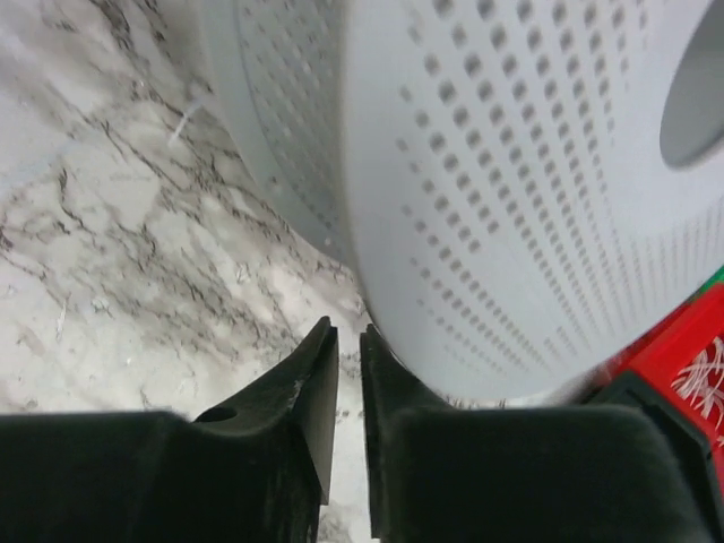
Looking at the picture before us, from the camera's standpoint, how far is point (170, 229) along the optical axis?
21.9 centimetres

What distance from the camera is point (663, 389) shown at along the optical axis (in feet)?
1.101

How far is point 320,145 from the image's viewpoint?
121 millimetres

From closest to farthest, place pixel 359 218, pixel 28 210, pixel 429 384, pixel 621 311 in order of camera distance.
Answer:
pixel 359 218 < pixel 429 384 < pixel 621 311 < pixel 28 210

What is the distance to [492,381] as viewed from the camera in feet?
0.372

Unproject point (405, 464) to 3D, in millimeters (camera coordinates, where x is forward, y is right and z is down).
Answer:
(36, 3, 15)

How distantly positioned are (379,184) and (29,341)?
0.216 metres

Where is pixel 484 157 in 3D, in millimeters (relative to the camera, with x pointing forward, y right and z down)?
(67, 18, -18)

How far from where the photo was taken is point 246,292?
24.1 cm

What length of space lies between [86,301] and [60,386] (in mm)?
44

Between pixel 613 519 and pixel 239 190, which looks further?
pixel 239 190

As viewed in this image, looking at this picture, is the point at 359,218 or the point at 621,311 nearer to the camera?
the point at 359,218

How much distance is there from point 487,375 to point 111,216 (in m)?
0.186

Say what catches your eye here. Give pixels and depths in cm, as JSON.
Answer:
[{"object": "perforated flange", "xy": [510, 170], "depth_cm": 7.1}, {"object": "red bin", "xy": [679, 363], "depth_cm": 34.7}]

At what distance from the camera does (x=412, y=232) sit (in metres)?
0.070

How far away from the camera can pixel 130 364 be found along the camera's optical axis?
0.224 meters

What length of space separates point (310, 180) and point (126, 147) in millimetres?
125

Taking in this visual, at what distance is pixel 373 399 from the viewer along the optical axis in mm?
83
